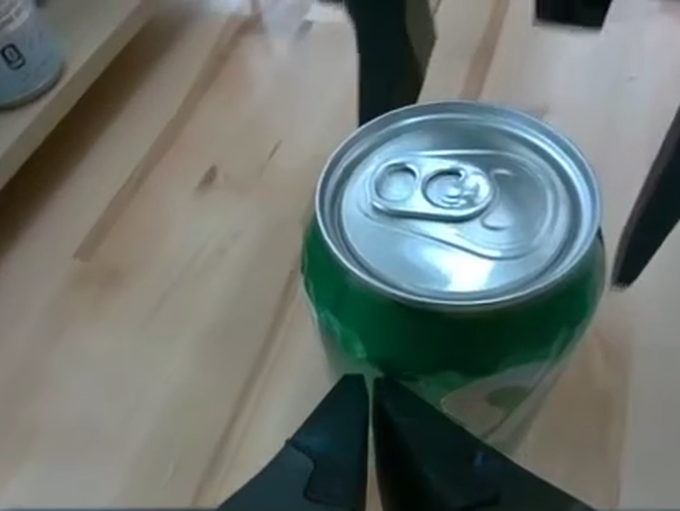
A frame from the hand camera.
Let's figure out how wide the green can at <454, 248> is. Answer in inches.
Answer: 2.3 in
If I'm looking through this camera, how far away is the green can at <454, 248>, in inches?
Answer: 3.9 in
